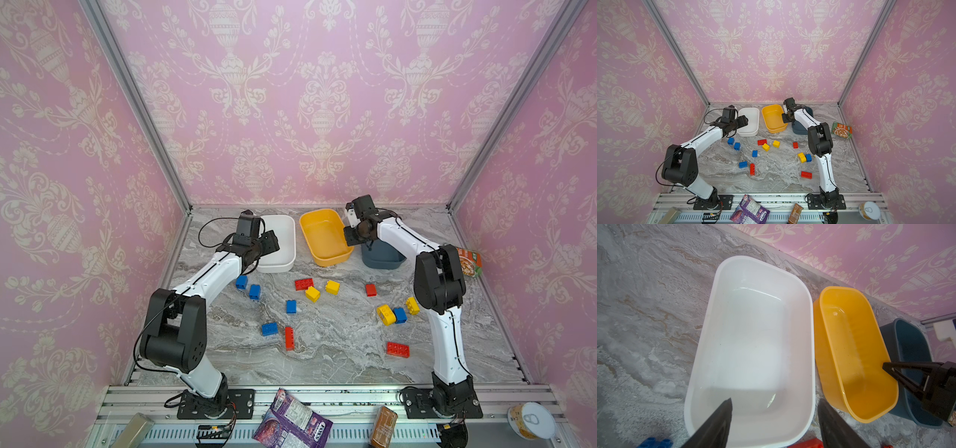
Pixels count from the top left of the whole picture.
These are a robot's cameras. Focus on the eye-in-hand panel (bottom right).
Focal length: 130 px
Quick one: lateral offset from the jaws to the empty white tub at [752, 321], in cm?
4.1 cm to the left
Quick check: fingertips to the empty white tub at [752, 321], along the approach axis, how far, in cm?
About 16.7 cm
